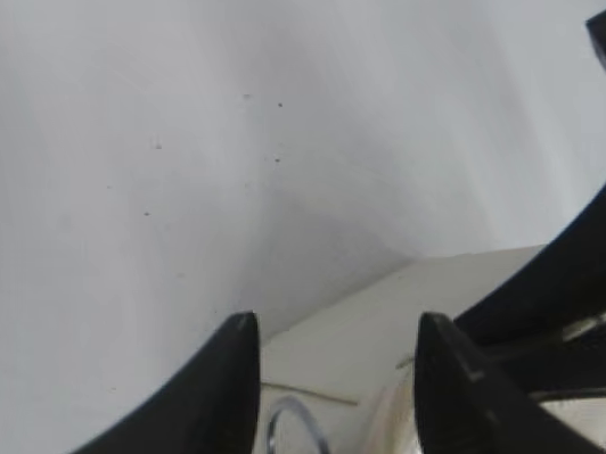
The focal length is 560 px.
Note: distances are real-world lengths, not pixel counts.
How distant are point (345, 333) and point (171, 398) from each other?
0.475 feet

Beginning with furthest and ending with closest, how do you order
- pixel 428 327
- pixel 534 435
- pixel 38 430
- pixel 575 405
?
pixel 38 430 > pixel 575 405 > pixel 428 327 > pixel 534 435

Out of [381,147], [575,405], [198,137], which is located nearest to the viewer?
[575,405]

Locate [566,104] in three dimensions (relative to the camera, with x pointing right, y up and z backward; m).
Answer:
(0.200, 0.093, -0.417)

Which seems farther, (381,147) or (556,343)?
(381,147)

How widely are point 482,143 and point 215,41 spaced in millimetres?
186

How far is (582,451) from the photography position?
7.1 centimetres

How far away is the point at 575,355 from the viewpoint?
12.1 cm

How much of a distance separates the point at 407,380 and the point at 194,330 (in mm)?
136

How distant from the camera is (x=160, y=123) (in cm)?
25.9

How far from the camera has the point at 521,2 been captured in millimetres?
412

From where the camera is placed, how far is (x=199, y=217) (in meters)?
0.26

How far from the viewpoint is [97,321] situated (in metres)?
0.23

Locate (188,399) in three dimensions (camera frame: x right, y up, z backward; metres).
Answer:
(-0.017, -0.025, -0.085)

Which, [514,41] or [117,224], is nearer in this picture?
[117,224]

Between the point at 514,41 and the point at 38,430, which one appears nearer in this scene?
the point at 38,430

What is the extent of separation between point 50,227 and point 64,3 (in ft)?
0.33

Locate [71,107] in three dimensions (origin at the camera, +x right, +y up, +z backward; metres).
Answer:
(-0.098, 0.051, -0.241)

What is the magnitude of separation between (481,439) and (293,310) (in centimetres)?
20.1

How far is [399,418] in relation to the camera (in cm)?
13.2

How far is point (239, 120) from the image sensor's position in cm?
27.9

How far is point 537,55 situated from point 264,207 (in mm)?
263

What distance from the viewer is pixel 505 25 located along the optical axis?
1.304 feet
